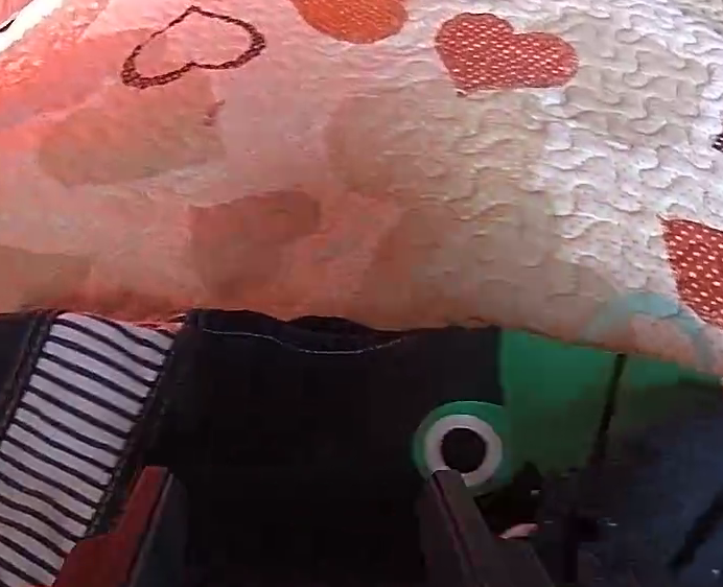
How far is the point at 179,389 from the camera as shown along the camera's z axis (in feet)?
0.648

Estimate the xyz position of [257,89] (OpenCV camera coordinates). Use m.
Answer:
(-0.061, -0.124, 0.370)

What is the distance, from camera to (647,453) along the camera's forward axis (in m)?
0.156

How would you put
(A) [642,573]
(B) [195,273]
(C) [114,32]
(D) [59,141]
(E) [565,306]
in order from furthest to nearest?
1. (C) [114,32]
2. (D) [59,141]
3. (B) [195,273]
4. (E) [565,306]
5. (A) [642,573]

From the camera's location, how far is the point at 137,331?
0.206 meters

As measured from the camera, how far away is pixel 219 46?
0.418 m

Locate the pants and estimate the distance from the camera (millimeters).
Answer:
(310, 517), 181 millimeters

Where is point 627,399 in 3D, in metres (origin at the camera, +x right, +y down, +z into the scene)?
(0.091, 0.035, 0.204)

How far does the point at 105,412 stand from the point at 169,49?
1.061ft

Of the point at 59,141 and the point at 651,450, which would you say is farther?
the point at 59,141

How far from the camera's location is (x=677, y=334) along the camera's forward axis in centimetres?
23.9

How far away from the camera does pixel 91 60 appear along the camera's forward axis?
43.1cm

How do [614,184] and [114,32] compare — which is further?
[114,32]

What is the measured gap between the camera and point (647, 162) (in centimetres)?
30.2

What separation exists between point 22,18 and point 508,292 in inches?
20.62

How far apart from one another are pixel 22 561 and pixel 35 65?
42.0 centimetres

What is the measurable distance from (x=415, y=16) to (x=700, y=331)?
0.280 metres

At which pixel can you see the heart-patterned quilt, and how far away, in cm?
(519, 141), 31.4 cm

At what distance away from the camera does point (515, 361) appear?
0.215 meters
